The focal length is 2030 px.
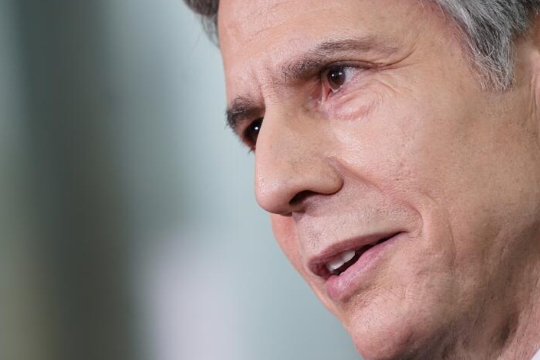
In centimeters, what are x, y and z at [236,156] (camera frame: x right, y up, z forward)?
(-11, 8, 648)

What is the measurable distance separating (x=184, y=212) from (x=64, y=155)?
1.41 feet

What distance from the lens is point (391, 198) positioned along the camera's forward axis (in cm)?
254

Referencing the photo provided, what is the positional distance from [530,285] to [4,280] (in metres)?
3.92

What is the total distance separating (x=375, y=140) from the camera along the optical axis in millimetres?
2550

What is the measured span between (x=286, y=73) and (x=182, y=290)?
148 inches

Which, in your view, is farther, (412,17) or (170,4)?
(170,4)

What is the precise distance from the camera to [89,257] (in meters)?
6.47

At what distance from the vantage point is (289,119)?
270 cm

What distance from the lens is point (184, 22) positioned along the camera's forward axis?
21.5ft

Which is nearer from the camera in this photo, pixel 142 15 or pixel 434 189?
pixel 434 189

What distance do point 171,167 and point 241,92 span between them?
3643 millimetres

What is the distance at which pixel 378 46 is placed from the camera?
2596mm

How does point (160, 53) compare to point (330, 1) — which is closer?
point (330, 1)

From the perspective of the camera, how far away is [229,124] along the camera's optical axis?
3045mm

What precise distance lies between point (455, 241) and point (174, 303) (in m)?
3.89

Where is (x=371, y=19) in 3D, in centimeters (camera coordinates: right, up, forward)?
(13, 20, 259)

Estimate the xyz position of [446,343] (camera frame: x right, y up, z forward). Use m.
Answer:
(0.23, -0.21, 2.65)

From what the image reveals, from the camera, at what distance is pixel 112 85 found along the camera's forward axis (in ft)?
21.4

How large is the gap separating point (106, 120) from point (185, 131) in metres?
0.26

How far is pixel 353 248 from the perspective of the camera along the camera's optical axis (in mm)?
2636
